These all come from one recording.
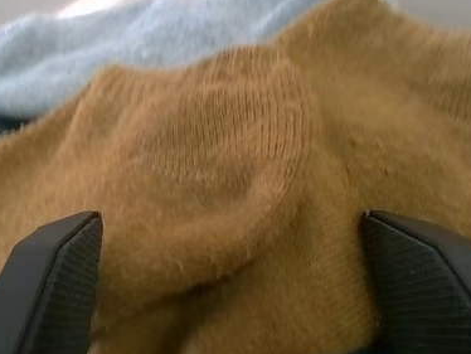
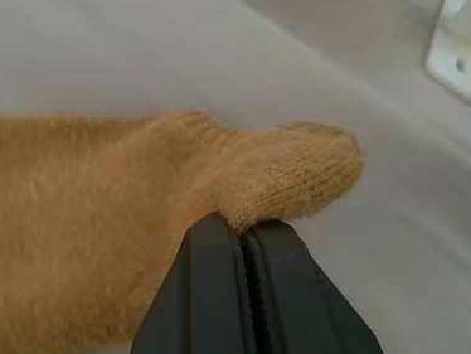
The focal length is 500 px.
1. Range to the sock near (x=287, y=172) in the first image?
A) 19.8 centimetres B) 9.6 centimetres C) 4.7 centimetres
B
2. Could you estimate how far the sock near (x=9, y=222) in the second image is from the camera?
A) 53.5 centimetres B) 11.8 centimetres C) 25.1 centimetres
B
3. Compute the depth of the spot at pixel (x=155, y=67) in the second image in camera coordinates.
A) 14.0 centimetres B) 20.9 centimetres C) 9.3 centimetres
B
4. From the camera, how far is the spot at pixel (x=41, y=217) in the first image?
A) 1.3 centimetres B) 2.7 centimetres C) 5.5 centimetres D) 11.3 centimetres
D
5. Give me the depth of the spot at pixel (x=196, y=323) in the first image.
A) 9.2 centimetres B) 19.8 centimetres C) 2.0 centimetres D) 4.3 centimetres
A
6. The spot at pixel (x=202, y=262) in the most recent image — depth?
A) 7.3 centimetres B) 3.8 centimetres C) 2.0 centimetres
A
